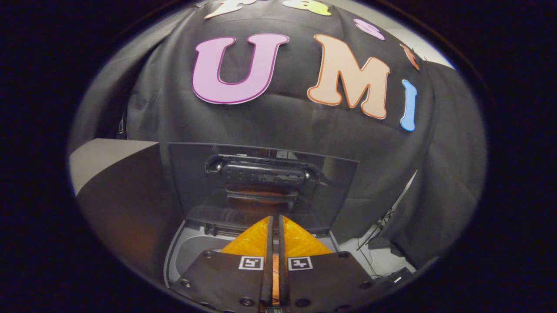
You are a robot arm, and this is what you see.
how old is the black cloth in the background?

can't tell from the photo

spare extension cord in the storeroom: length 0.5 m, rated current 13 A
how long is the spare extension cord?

The spare extension cord is 0.5 m long.

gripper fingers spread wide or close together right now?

They're close together.

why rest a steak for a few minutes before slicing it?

Resting helps it hold on to more of its juices when it's cut.

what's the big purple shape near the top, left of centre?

a letter U

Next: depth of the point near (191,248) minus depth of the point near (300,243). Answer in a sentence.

The point near (191,248) is farther by 111 millimetres.

